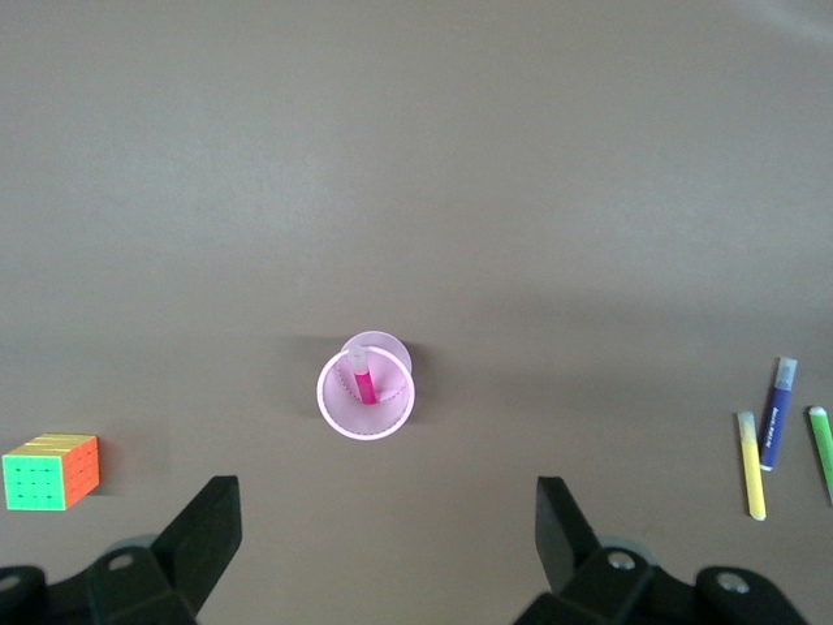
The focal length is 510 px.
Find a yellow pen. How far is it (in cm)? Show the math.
Position in the image: (751, 464)
Endpoints: (744, 412), (759, 520)
Size in pixels = √((759 − 744)² + (520 − 412)²) = 109 px
Actual size ≈ 12.9 cm
Depth = focal length × actual size / size in pixels = 510 × 12.9 / 109 = 60.4 cm
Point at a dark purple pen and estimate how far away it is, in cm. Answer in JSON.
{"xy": [777, 414], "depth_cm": 55.7}
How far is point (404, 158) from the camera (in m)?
0.530
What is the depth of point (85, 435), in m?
0.570
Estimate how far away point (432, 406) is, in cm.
56.8
